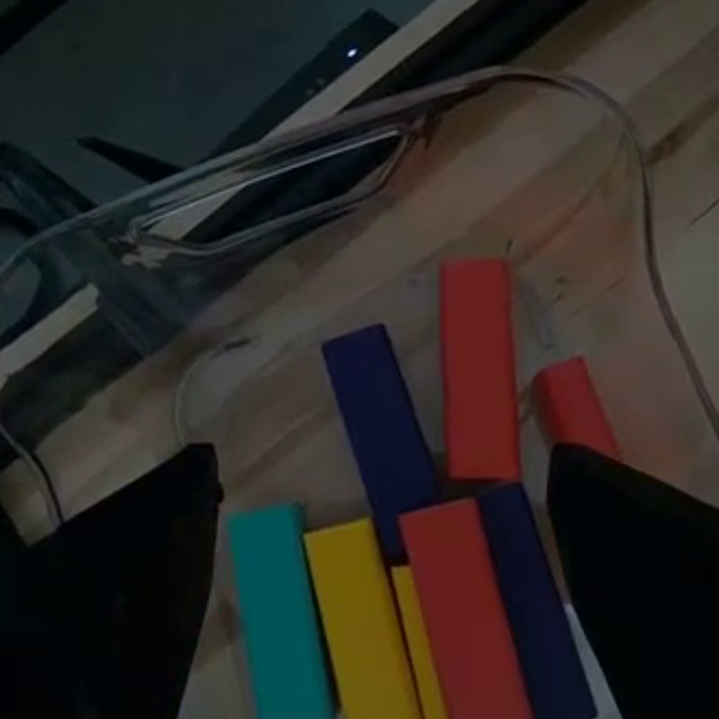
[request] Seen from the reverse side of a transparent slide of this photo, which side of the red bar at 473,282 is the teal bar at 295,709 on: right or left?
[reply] Right.
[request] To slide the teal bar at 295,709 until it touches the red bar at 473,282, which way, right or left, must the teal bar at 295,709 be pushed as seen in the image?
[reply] Right.
